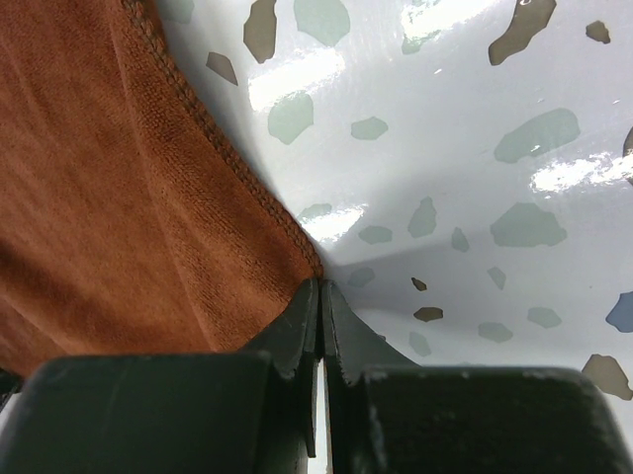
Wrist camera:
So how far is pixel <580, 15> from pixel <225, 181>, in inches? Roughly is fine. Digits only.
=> 4
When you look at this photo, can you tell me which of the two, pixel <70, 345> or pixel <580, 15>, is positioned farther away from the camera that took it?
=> pixel <70, 345>
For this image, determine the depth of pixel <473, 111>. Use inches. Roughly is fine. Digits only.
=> 4
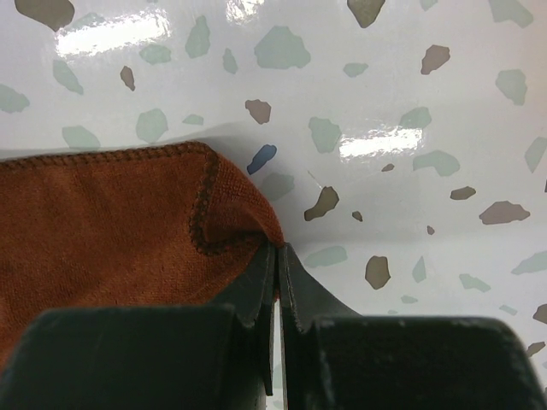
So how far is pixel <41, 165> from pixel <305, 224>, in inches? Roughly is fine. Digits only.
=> 5
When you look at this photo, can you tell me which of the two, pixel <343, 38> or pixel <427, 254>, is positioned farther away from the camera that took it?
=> pixel <427, 254>
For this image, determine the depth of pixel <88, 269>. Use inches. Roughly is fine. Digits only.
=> 7
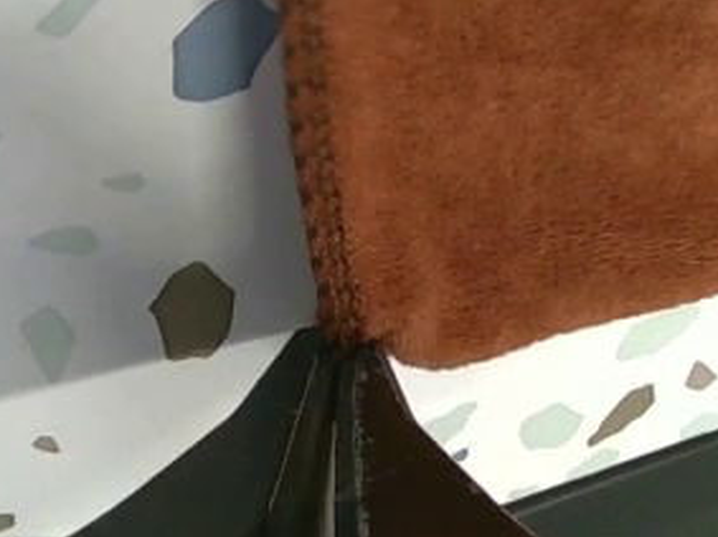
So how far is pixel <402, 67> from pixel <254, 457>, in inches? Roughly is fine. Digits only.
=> 2
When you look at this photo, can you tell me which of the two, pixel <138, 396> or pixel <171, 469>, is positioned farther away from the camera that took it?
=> pixel <138, 396>
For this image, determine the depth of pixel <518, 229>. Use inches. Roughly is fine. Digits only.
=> 6
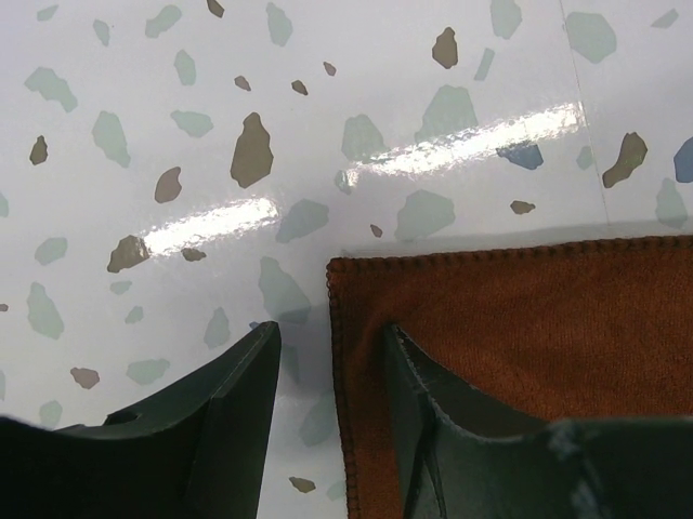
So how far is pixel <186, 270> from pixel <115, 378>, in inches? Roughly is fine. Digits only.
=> 2
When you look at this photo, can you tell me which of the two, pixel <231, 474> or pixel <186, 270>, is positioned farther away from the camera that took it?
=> pixel <186, 270>
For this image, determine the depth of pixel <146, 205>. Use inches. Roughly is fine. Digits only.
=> 6
